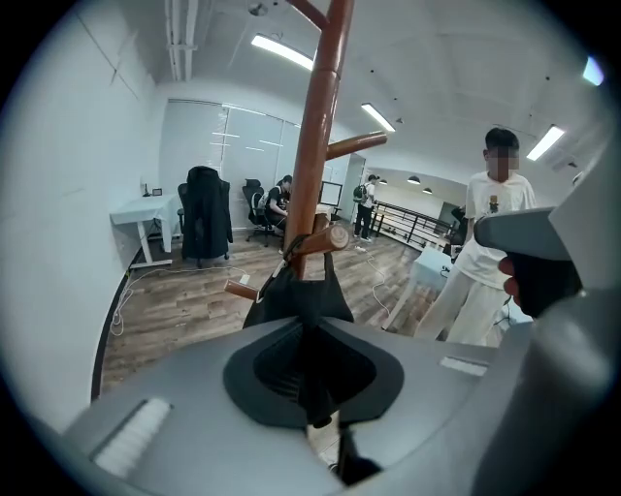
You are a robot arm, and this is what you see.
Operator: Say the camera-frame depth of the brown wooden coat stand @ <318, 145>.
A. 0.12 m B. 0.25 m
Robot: A.
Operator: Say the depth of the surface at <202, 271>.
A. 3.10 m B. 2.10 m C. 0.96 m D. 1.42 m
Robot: D.
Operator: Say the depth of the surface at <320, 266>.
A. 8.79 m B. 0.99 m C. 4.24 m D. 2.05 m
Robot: D.
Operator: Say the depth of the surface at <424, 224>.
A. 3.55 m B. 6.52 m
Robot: A.
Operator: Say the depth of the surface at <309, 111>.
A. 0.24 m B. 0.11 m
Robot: B.
